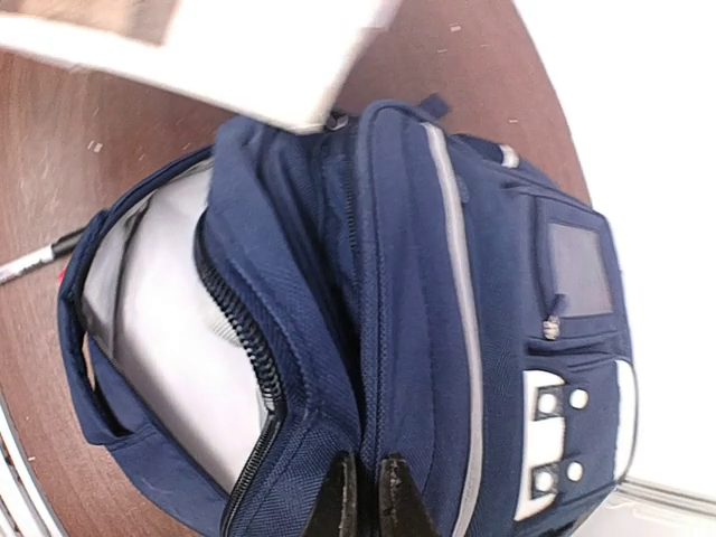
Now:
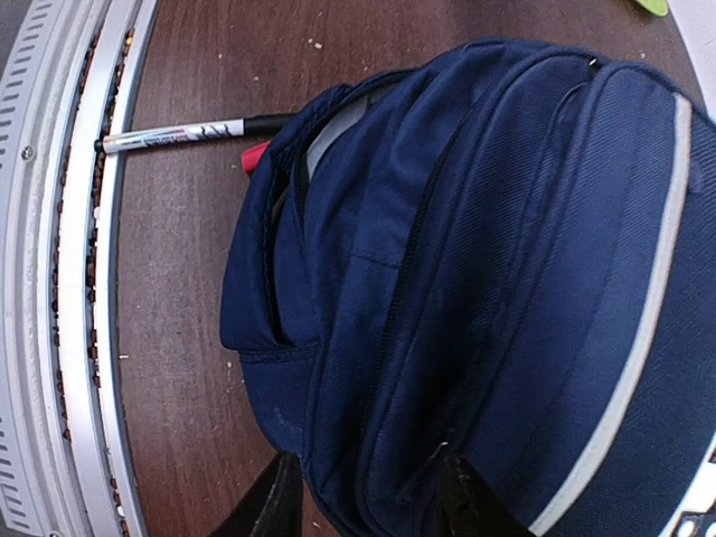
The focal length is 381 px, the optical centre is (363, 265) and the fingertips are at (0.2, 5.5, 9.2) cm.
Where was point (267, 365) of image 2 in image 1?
[122, 449]
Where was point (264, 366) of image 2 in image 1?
[121, 450]
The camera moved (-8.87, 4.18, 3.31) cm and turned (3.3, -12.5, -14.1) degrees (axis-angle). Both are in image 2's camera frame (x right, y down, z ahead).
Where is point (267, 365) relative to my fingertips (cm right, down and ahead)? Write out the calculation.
Match in image 1: (122, 449)
Lens distortion: too large to triangulate
Depth ≈ 17.1 cm
Right of the camera ≈ -4.5 cm
Down from the camera ≈ 4.7 cm
From the fingertips = (right, down, depth) - fingertips = (-4.5, 4.7, 17.1) - (0.2, 5.5, 9.2) = (-4.7, -0.8, 7.9) cm
Would the fingertips close on that exact spot? no
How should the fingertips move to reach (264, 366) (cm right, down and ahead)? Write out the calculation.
Match in image 1: (121, 450)
Lens distortion: too large to triangulate
Depth ≈ 17.3 cm
Right of the camera ≈ -4.7 cm
Down from the camera ≈ 4.8 cm
From the fingertips = (right, down, depth) - fingertips = (-4.7, 4.8, 17.3) - (0.2, 5.5, 9.2) = (-4.9, -0.7, 8.1) cm
Would the fingertips close on that exact spot? no
